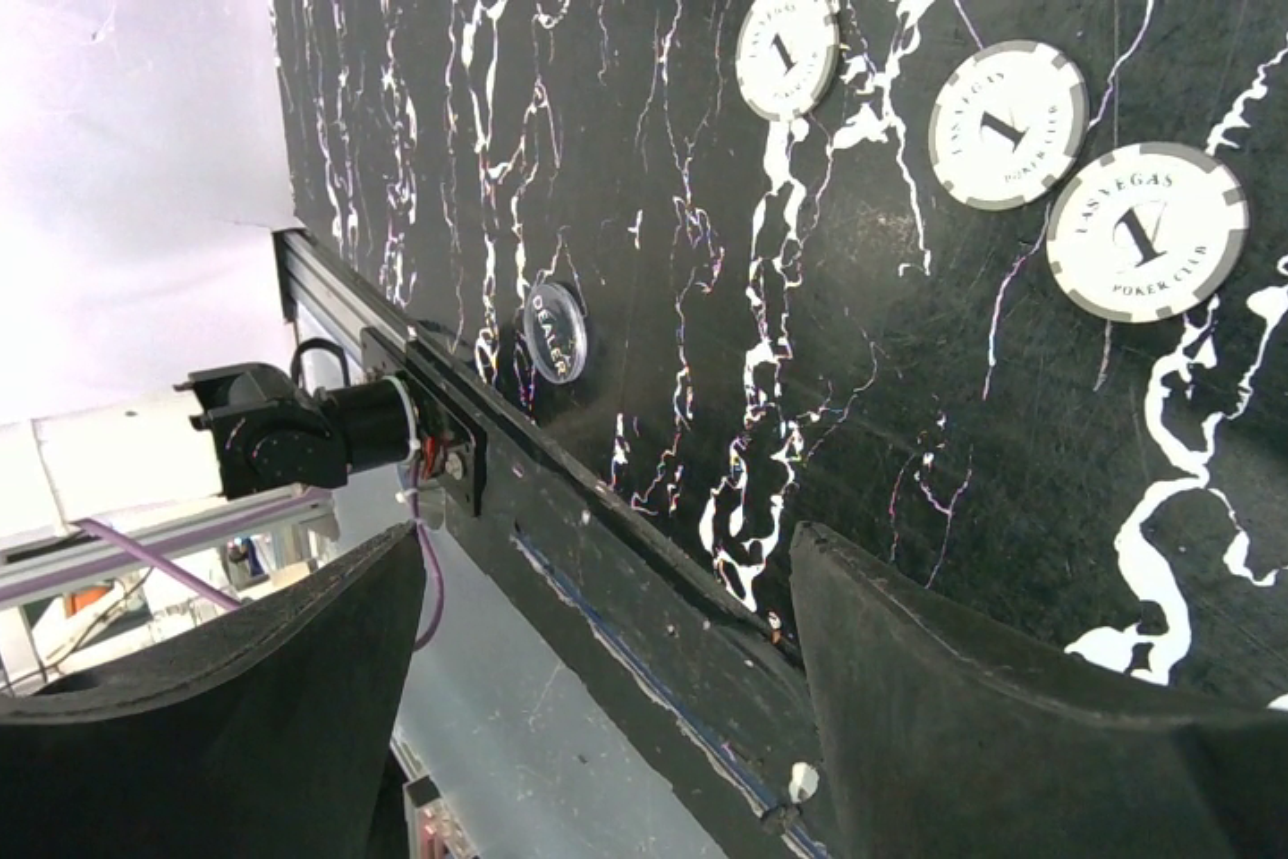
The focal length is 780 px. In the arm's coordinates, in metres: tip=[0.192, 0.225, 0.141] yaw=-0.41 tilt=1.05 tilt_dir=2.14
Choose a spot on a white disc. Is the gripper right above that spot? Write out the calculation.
White disc: at (779, 52)
Where the gripper would land: (978, 409)
Offset right in the image: about -0.081 m
Offset up in the image: about 0.097 m
Image right, in the arm's axes = (cos(yaw), sin(yaw)) = (cos(-0.41), sin(-0.41)) = (0.917, -0.399)
Image up, in the arm's axes = (-sin(yaw), cos(yaw)) = (0.399, 0.917)
Move = offset right * image right + offset up * image up = -0.081 * (0.917, -0.399) + 0.097 * (0.399, 0.917) = (-0.036, 0.121) m
Target = tip + move = (0.192, 0.225) + (-0.036, 0.121) = (0.156, 0.346) m
Length of the move = sqrt((-0.036)^2 + 0.121^2) = 0.126 m
Lined up (within 0.02 m)? 0.126 >= 0.02, so no
